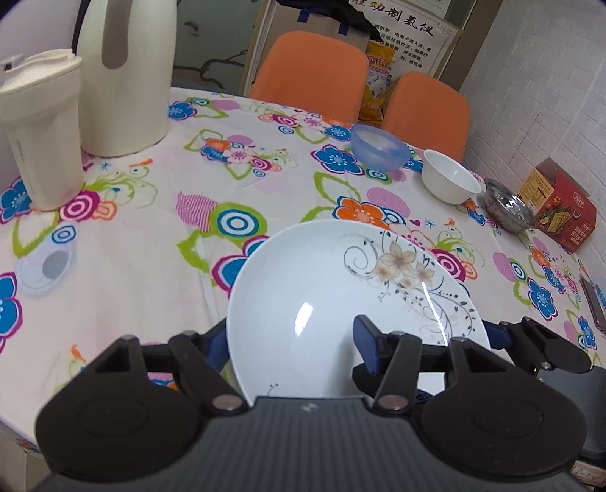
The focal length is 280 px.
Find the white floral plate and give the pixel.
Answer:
(341,303)

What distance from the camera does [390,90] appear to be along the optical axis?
3.861 ft

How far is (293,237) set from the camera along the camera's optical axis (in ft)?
0.542

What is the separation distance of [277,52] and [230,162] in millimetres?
711

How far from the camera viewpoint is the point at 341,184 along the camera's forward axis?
0.356 meters

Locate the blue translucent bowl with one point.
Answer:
[380,148]

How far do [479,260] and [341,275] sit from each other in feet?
0.873

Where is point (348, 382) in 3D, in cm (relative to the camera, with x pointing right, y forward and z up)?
(2.0, 14.5, -7.3)

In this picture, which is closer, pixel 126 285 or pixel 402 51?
pixel 126 285

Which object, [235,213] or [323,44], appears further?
[323,44]

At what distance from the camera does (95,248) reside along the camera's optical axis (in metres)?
0.184

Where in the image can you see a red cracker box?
(557,210)

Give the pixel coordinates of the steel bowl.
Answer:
[509, 206]

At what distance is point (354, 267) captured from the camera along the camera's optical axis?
0.186 m

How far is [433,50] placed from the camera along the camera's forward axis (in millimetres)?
1068

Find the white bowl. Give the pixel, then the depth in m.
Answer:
[451,182], 0.375 m

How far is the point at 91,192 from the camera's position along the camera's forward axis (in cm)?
22.0

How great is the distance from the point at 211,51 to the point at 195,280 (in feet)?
4.827

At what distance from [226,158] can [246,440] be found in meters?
0.330

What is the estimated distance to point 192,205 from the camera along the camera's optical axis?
0.825ft

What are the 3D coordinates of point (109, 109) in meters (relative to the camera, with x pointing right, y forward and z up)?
(-0.223, 0.220, 0.156)

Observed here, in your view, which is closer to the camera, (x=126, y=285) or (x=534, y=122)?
(x=126, y=285)

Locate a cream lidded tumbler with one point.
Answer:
[42,129]
